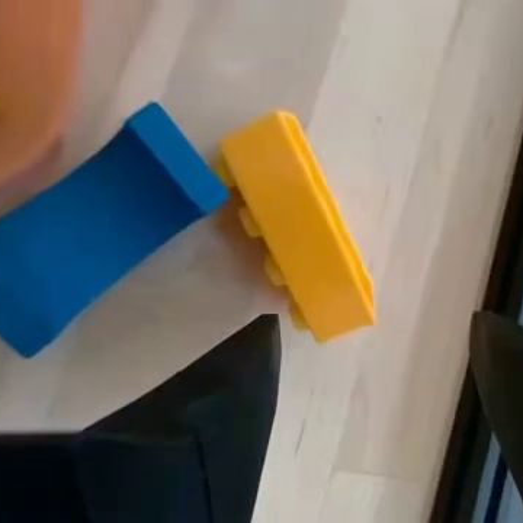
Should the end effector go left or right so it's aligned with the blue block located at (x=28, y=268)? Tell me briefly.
Relative to the gripper, the blue block located at (x=28, y=268) is on the left.
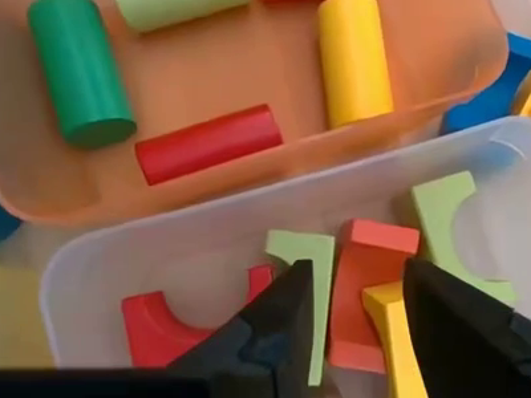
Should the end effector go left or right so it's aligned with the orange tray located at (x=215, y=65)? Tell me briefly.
Relative to the gripper, the orange tray located at (x=215, y=65) is on the left.
